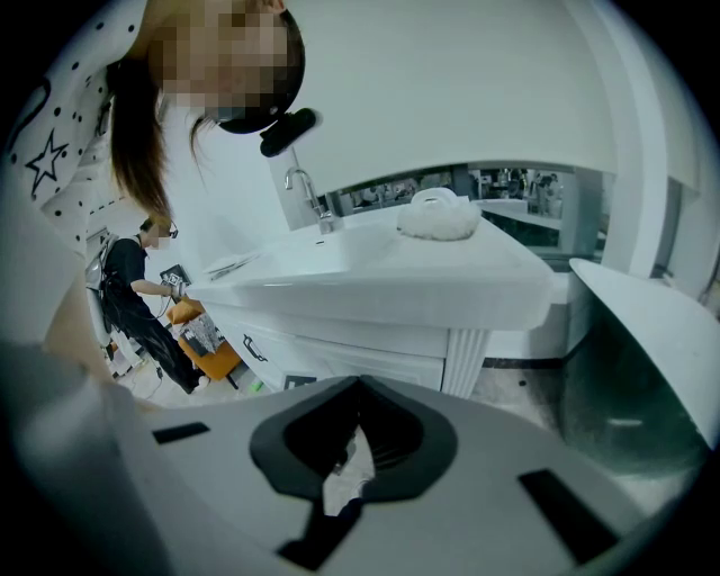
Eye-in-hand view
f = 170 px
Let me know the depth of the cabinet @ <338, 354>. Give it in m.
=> Approximately 0.294m.
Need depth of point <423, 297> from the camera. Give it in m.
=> 0.130m.
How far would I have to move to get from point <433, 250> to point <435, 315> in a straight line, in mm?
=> 134mm
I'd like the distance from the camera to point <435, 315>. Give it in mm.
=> About 134mm.
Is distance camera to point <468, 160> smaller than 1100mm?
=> yes
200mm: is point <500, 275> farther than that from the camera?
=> no
